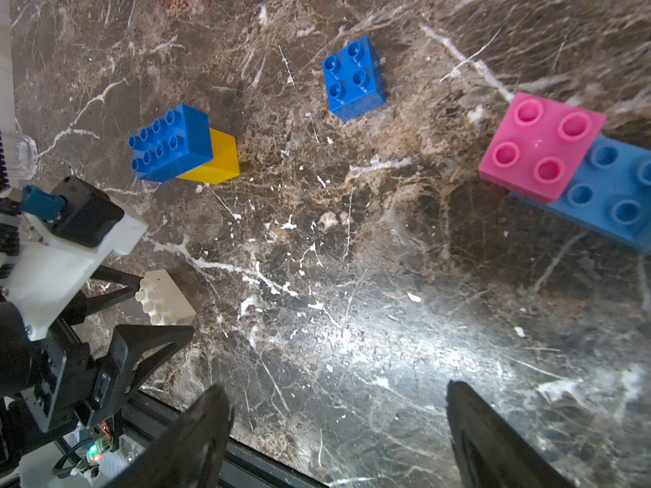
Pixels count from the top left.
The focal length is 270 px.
Sliding the pink brick seen at column 540, row 143 toward the white brick seen at column 164, row 298? Push it left or right, as the camera sees it?
(A) right
(B) left
Answer: B
If the loose blue brick seen at column 352, row 78 were in the middle of the frame, which direction, right or left, would the camera turn to put the pink brick seen at column 540, row 143 there instead?
(A) right
(B) left
Answer: A
Would moving the white brick seen at column 164, row 298 leftward in the camera view bring it horizontally closer to the loose blue brick seen at column 352, row 78?
(A) yes
(B) no
Answer: B
Advising a photographer using on-camera flash on two matching objects: which risks being overexposed, the loose blue brick seen at column 352, row 78 or the white brick seen at column 164, row 298?
(A) the white brick
(B) the loose blue brick
Answer: B
Sorting by position in the frame with the highest in the image listed first, which of the white brick seen at column 164, row 298 or the pink brick seen at column 540, row 143 comes first?
(A) the white brick
(B) the pink brick
Answer: B
Sorting items by how far they are from the camera, farthest first, does the loose blue brick seen at column 352, row 78 come after the pink brick seen at column 540, row 143?
(A) yes
(B) no
Answer: B
